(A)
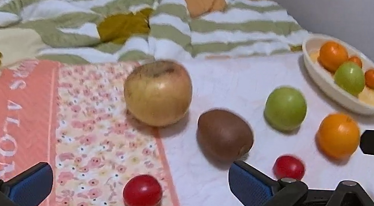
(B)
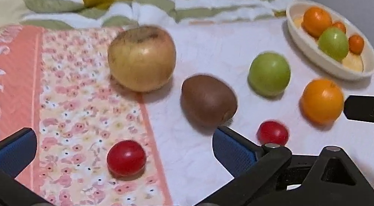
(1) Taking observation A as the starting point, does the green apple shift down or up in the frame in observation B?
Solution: up
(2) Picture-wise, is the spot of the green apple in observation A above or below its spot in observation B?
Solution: below
